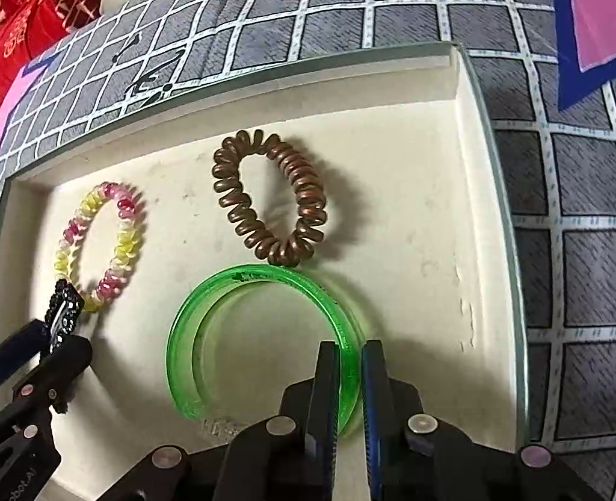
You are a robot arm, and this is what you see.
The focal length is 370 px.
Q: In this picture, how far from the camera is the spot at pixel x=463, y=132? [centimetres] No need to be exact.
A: About 13 cm from the camera.
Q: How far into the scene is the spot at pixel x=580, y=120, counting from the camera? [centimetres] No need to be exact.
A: Around 12 cm.
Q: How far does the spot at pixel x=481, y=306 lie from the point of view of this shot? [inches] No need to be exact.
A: Depth: 5 in.
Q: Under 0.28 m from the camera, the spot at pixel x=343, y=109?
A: yes
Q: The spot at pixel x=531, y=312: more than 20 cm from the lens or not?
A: no
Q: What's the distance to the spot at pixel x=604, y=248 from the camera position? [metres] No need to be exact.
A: 0.11 m.
